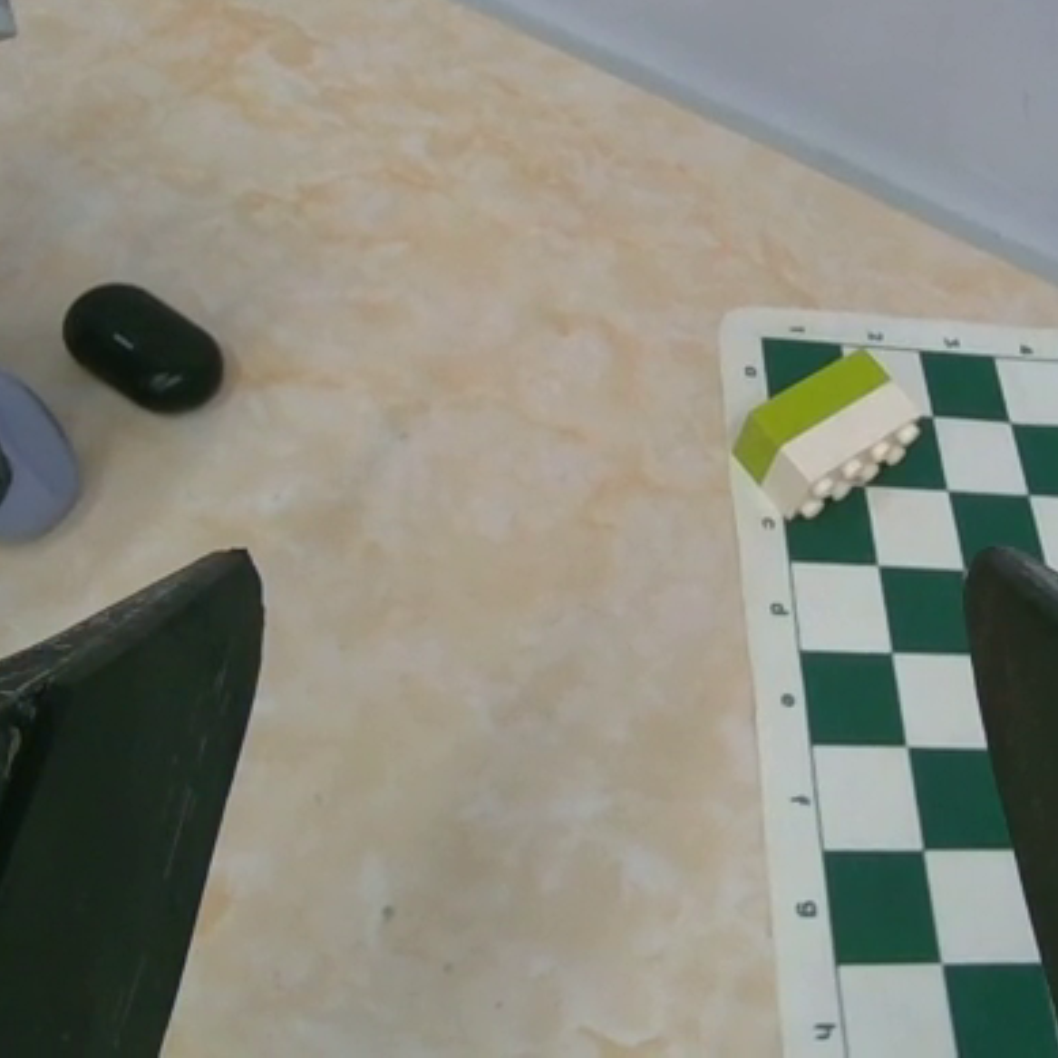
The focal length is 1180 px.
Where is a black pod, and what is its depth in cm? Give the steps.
Position in the image: (137, 338)
Edges: (74, 302), (212, 394)
Apparent size = sqrt((212 - 74)^2 + (394 - 302)^2) = 166 px
Physical size ≈ 6.6 cm
Depth = focal length * physical size / apparent size = 1180 * 6.6 / 166 = 46.9 cm
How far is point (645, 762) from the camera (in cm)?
41.8
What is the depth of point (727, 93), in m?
0.630
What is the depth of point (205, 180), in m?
0.528
